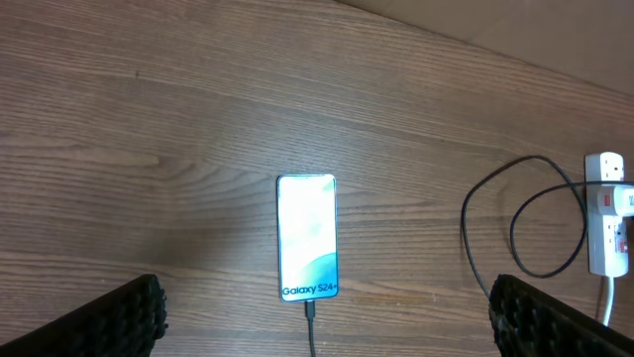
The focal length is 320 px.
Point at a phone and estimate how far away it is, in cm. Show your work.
Position in the image: (307, 191)
Endpoints: (306, 175), (309, 300)
Size in pixels = sqrt((309 - 306)^2 + (300 - 175)^2) = 125 px
Actual size ≈ 15.7 cm
Distance from the camera = focal length * actual size / size in pixels = 320 * 15.7 / 125 = 40.2 cm
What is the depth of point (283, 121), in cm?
41.6
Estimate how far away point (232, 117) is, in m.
0.40
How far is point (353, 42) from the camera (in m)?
0.45
